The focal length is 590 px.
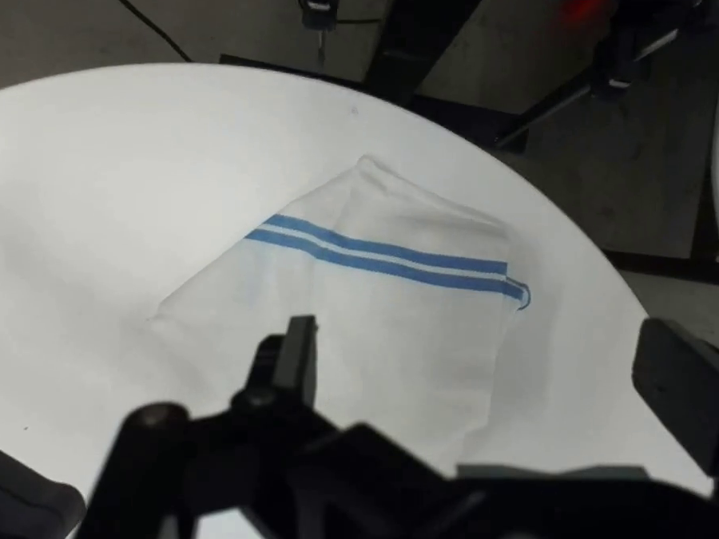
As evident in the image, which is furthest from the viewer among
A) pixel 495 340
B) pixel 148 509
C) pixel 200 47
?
pixel 200 47

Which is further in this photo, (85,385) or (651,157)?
(651,157)

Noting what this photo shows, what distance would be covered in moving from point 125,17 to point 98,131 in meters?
0.846

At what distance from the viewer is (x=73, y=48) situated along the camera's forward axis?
117.7 cm

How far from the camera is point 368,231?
46.2cm

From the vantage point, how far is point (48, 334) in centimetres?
47.7

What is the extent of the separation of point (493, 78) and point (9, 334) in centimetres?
98.7

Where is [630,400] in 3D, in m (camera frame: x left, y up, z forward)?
(-0.226, -0.109, 0.485)

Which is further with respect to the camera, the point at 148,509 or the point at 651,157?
the point at 651,157

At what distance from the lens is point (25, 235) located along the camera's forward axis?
47.1 cm

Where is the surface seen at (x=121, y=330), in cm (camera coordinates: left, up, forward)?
(19.4, -5.0, 48.0)

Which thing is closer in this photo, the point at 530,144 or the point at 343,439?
the point at 343,439

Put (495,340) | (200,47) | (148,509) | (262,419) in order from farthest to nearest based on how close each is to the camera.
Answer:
1. (200,47)
2. (495,340)
3. (262,419)
4. (148,509)

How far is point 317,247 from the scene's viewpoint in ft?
1.538

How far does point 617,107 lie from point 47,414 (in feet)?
3.778

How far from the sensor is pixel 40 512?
0.260 m

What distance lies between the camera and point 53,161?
0.469m

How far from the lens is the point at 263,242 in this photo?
47.4cm

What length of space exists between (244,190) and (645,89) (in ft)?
3.405

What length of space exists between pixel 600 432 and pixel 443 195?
239mm

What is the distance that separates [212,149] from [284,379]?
382 millimetres

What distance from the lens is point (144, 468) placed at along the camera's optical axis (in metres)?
0.094

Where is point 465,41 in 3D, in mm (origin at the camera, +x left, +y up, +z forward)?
(-210, 453, 1165)
